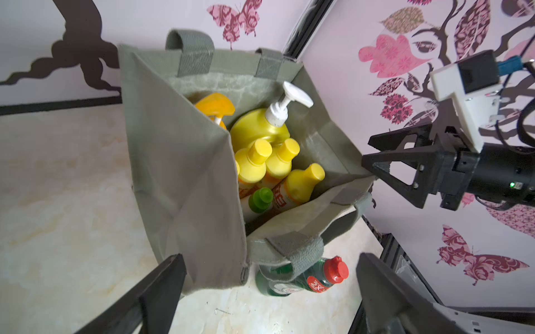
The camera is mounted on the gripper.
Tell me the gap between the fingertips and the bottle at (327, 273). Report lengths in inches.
Distance is 8.7 inches.
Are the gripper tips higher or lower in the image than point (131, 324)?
In the image, the gripper tips appear higher than point (131, 324).
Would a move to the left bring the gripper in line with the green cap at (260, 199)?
yes
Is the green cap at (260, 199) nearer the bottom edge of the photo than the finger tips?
No.
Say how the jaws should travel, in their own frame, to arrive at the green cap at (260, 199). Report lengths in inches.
Move 0.5 inches to the left, 3.4 inches down and 6.3 inches forward.
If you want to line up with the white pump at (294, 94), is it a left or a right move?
Hmm, right.
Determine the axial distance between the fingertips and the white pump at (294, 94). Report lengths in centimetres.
23.0 centimetres ahead.
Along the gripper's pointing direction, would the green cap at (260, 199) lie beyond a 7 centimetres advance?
yes
